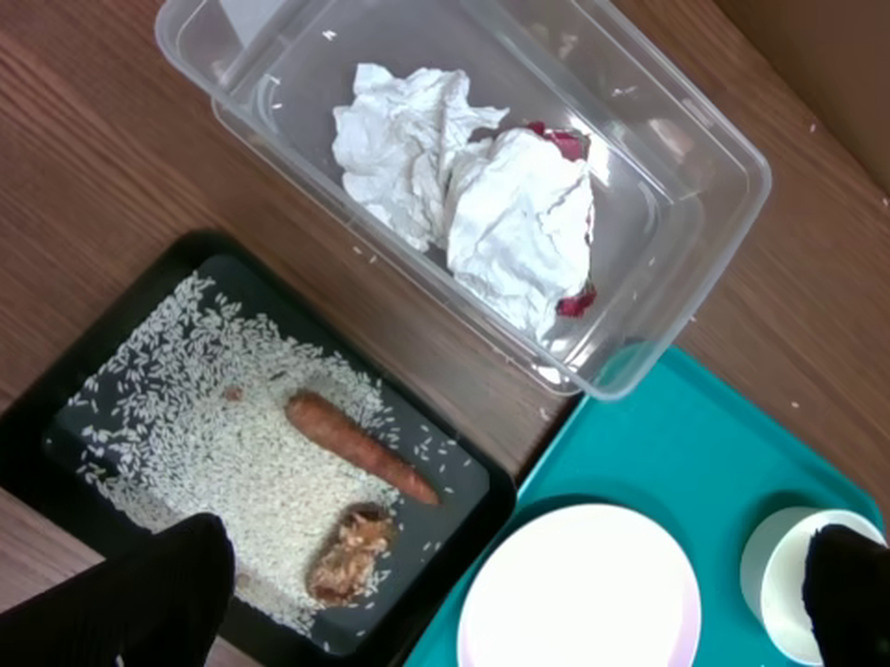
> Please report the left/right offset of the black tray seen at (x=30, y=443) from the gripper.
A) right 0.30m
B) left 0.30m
B)
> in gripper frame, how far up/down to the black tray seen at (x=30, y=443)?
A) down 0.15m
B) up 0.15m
A)
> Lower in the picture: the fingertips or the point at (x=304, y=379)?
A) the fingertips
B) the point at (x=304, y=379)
A)
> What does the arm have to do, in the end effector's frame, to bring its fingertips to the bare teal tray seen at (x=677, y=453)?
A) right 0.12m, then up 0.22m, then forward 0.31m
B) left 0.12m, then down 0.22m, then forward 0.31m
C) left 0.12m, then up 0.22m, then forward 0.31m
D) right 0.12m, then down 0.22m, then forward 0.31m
D)
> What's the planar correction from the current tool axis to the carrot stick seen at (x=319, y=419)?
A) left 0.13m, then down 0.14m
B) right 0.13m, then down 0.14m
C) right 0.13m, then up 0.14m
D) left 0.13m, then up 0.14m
A)
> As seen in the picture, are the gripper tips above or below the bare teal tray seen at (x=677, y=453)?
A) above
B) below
B)
